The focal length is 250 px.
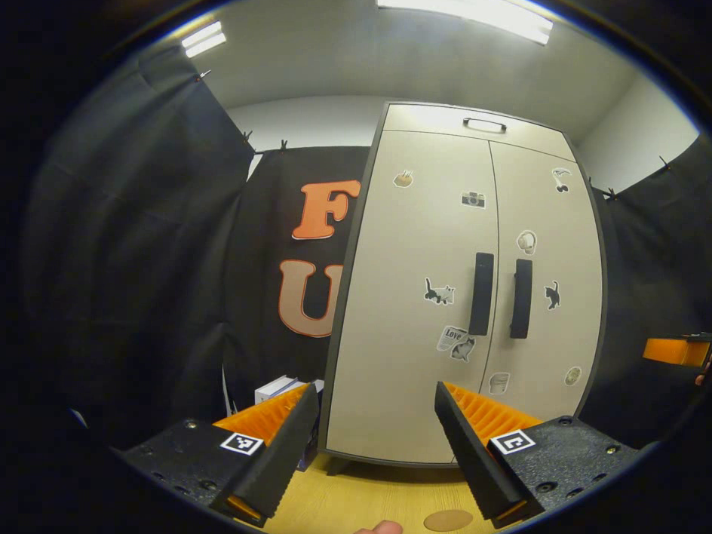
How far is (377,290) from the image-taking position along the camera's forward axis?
0.369 m

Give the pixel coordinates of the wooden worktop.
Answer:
(380, 500)

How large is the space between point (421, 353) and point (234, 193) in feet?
3.069

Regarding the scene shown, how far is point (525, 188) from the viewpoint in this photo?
35.6 centimetres

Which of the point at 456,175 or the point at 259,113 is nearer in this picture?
the point at 456,175

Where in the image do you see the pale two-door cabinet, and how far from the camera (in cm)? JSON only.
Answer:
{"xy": [471, 296], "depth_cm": 33.2}

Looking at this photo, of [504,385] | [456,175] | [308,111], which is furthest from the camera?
[308,111]

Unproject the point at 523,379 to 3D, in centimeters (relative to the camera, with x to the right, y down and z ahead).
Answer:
(26.4, 20.6, 27.7)

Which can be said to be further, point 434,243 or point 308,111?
point 308,111

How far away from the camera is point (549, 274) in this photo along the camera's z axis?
0.304 meters

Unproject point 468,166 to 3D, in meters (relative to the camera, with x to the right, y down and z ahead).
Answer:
(0.213, -0.225, 0.394)

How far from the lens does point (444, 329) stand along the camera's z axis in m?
0.329

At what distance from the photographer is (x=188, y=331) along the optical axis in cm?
61.0

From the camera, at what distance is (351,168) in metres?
0.922

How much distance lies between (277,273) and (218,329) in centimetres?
33.0

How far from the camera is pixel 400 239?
382 millimetres

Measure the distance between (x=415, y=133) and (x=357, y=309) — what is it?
435 millimetres

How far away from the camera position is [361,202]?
0.416 metres

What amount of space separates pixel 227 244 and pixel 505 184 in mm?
898
